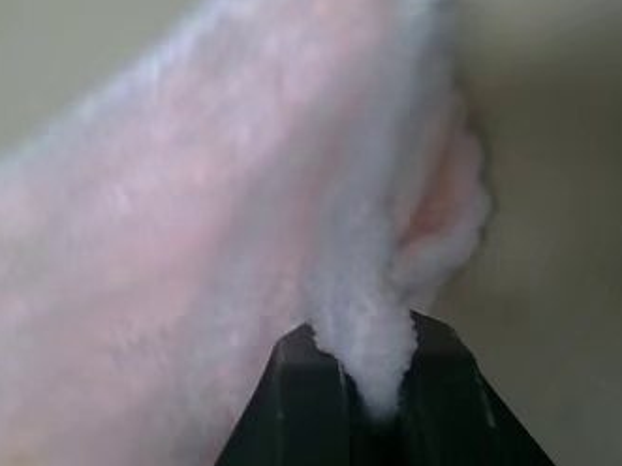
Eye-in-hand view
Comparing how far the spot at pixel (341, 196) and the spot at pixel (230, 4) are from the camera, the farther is the spot at pixel (230, 4).
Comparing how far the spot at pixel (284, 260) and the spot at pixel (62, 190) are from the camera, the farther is the spot at pixel (62, 190).
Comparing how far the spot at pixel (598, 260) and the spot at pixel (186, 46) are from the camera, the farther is the spot at pixel (186, 46).
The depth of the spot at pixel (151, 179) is 14.9 cm.
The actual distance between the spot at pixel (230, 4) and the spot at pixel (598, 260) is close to 8.3 cm.
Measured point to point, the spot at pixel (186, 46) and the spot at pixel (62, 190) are 4.2 cm apart.
